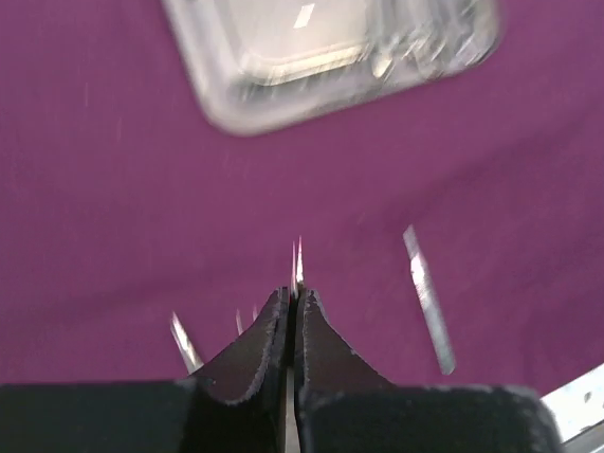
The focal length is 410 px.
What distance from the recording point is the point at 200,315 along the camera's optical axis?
0.30 metres

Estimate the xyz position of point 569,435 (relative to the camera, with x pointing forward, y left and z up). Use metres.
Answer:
(0.361, -0.244, -0.190)

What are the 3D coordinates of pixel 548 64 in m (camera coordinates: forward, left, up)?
(0.343, -0.213, 0.140)

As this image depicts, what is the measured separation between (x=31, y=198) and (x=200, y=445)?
30.0 cm

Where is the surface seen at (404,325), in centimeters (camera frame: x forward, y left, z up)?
(32.8, -8.3, -8.0)

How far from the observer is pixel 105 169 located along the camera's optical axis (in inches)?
11.31

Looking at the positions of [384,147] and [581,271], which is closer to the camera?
[384,147]

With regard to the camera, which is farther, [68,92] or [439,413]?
[68,92]

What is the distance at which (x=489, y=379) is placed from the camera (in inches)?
13.49

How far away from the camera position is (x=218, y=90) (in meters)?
0.30

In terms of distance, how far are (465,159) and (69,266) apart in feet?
1.01

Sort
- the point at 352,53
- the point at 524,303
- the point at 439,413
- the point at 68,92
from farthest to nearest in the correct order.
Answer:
the point at 524,303, the point at 352,53, the point at 68,92, the point at 439,413

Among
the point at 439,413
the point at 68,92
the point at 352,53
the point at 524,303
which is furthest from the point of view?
the point at 524,303

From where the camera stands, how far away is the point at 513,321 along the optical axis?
1.133 ft

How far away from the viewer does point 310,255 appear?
0.31m

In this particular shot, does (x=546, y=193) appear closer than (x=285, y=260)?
No

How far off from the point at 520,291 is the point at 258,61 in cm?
28.6

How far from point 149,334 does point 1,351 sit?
0.305 ft

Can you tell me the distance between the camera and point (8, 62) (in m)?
0.28

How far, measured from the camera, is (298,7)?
30.5cm

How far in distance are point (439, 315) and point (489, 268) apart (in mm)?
59

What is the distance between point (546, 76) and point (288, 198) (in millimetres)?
248

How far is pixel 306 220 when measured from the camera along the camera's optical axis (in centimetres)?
31.2
